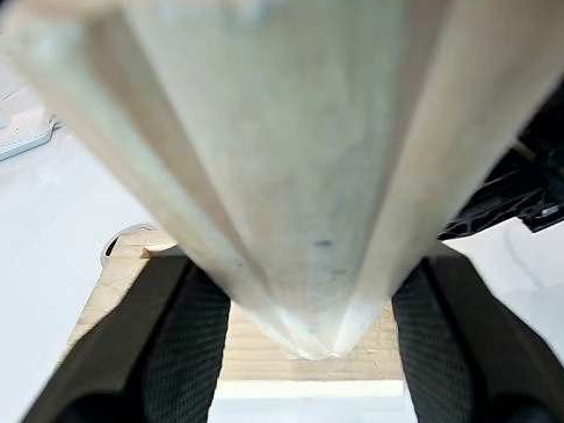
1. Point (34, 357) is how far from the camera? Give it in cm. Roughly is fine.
~29 centimetres
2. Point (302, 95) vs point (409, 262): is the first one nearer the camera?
yes
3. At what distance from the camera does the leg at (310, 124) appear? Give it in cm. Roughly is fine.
~5 centimetres
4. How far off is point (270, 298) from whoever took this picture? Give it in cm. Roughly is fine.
~8 centimetres
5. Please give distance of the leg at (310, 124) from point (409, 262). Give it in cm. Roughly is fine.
~4 centimetres
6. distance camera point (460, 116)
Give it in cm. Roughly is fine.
~5 centimetres
